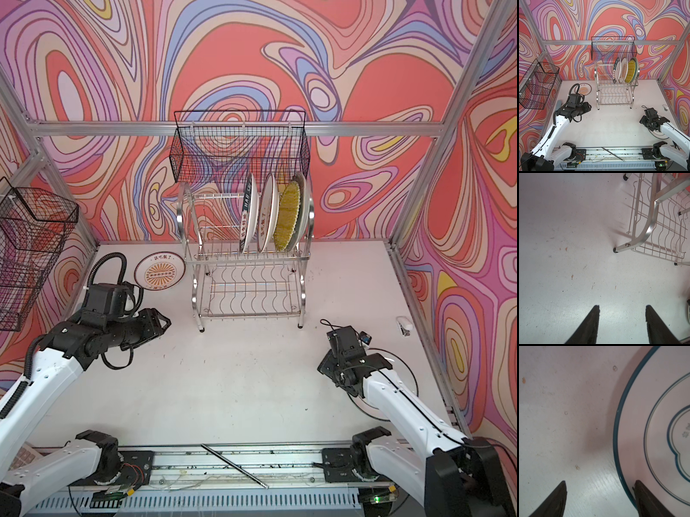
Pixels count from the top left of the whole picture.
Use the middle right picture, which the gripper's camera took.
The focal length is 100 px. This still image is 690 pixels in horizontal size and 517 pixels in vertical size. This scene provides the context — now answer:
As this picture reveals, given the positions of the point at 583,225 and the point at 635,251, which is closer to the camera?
the point at 583,225

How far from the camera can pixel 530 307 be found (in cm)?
22.8

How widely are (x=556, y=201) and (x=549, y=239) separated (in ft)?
0.278

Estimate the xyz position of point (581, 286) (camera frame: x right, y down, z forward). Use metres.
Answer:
(-0.056, 0.067, 0.259)

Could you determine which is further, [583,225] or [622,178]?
[622,178]

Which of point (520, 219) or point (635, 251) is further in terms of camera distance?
point (635, 251)

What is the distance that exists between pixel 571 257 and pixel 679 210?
51.1 centimetres

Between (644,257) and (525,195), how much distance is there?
341mm

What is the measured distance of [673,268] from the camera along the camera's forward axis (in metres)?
0.383

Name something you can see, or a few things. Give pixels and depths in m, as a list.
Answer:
- chrome dish rack (652,221): 0.151 m

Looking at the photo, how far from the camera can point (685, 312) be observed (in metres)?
0.408

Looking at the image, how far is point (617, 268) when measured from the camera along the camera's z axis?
292mm

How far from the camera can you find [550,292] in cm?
23.9

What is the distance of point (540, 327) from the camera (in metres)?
0.233

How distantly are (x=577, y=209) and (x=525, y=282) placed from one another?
0.607 ft

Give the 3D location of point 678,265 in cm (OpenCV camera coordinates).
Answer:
(35.3, 3.2, 39.7)

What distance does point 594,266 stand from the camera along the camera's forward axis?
27.0 centimetres

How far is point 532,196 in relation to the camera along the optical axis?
231mm
